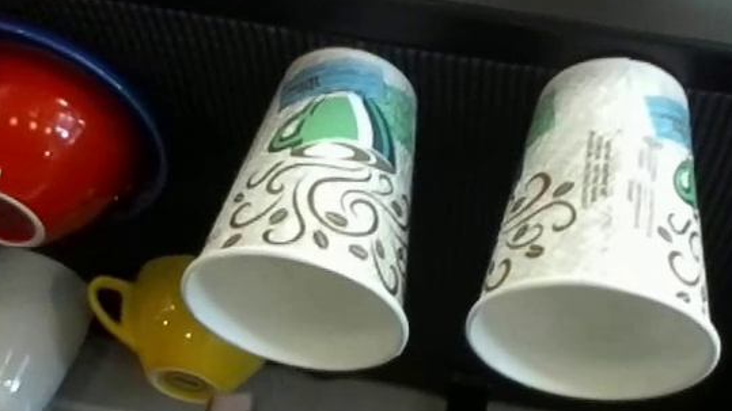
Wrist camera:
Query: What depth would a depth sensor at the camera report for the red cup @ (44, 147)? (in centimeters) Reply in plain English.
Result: The distance from the camera to the red cup @ (44, 147) comes out to 43.2 centimeters.
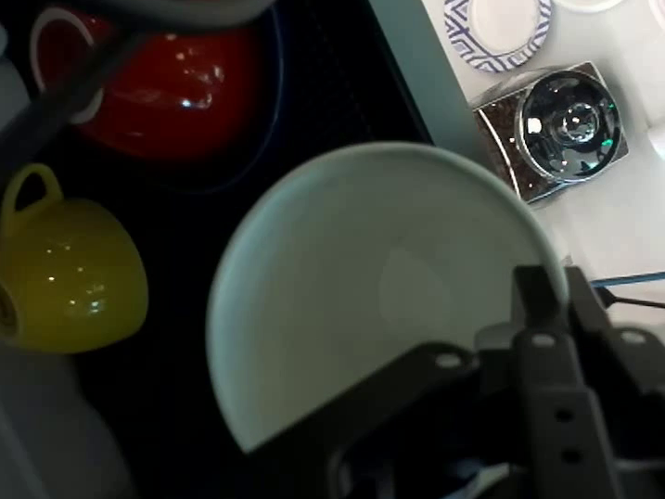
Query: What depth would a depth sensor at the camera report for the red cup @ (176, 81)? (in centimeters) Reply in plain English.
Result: The distance from the camera to the red cup @ (176, 81) comes out to 29.2 centimeters.
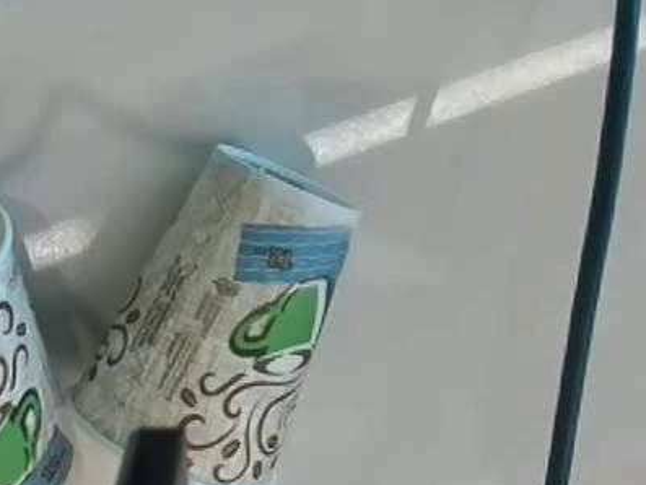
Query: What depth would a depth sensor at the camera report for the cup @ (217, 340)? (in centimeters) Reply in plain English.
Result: The distance from the camera to the cup @ (217, 340) comes out to 42.0 centimeters.
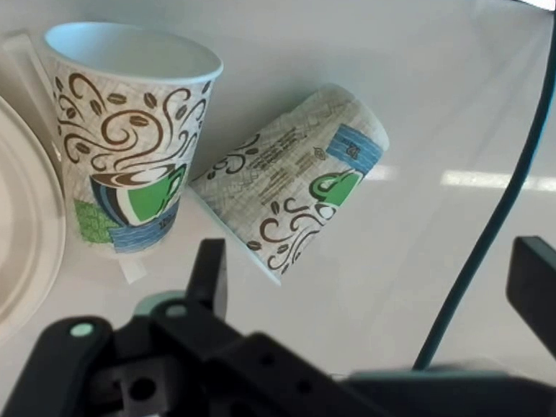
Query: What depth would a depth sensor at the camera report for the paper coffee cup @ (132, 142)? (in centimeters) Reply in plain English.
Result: The distance from the camera to the paper coffee cup @ (132, 142) comes out to 25.0 centimeters.
